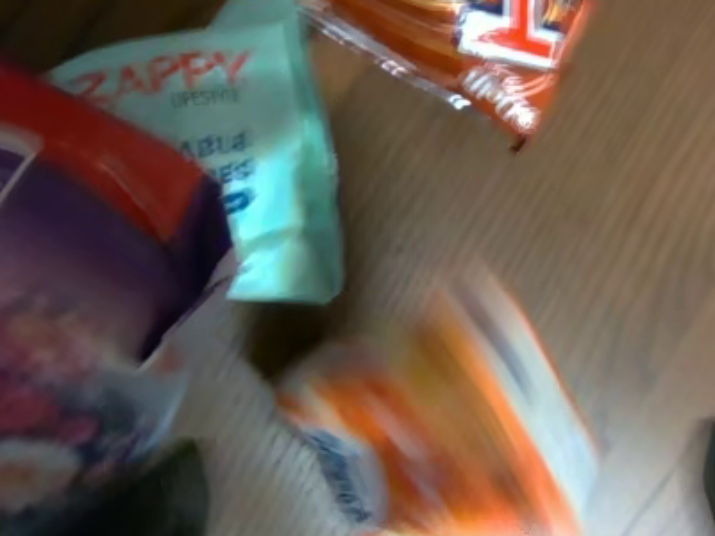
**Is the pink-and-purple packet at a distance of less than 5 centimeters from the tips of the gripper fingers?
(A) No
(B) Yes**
(A)

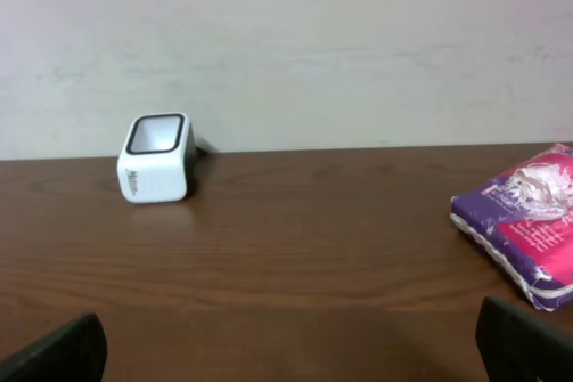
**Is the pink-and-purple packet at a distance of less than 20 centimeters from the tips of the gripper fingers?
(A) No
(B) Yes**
(A)

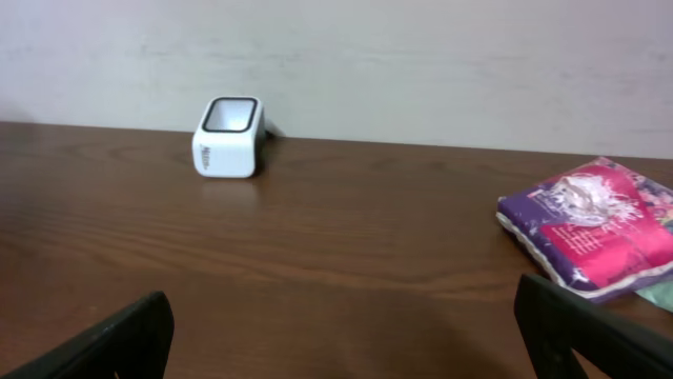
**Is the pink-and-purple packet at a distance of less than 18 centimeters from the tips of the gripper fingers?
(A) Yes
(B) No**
(B)

